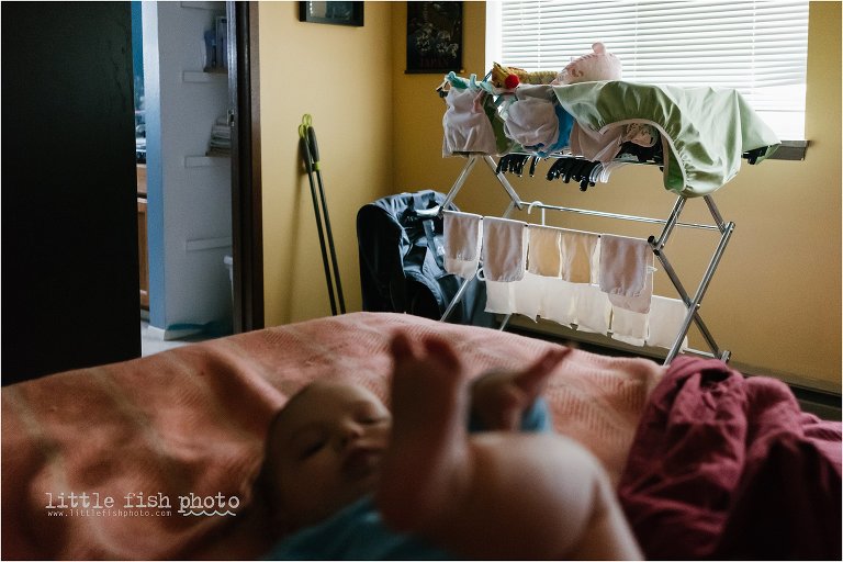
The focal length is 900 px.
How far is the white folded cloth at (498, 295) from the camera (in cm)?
338.1
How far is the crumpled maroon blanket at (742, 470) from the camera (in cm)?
94.5
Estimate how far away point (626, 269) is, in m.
2.73
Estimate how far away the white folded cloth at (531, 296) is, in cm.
330.5
